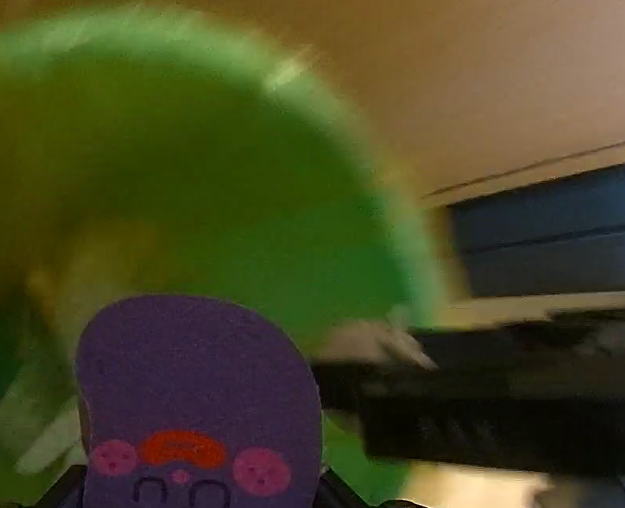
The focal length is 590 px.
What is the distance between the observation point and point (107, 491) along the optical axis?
0.344 ft

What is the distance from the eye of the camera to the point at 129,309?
0.401ft

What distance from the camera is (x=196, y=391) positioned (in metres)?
0.118

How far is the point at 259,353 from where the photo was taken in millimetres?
124

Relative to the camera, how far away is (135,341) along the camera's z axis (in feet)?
0.392

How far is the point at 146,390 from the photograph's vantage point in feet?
0.379

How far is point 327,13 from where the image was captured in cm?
36.2

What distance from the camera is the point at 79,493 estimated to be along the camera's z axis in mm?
105
